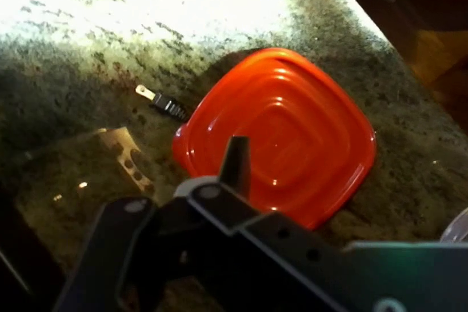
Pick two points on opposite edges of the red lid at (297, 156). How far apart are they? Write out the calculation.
Real span ~ 15.7 cm
Edge pixels: (212, 87), (349, 198)
Apparent span = sqrt((349 - 212)**2 + (198 - 87)**2) = 176 px
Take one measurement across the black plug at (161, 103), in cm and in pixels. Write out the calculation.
Real span ~ 5.1 cm
Edge pixels: (135, 91), (187, 115)
Apparent span = sqrt((187 - 135)**2 + (115 - 91)**2) = 57 px
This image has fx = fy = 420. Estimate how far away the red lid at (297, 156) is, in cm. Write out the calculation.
Distance = focal length * real span / apparent span = 420 * 15.7 / 176 = 37.5 cm
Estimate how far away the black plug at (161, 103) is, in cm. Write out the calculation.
Distance = focal length * real span / apparent span = 420 * 5.1 / 57 = 37.6 cm
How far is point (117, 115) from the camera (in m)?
0.414
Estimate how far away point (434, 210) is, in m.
0.375
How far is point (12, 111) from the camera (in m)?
0.433
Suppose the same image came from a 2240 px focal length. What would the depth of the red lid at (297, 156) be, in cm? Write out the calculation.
Distance = focal length * real span / apparent span = 2240 * 15.7 / 176 = 199.8 cm
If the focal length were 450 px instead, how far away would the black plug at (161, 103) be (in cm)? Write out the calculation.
Distance = focal length * real span / apparent span = 450 * 5.1 / 57 = 40.3 cm
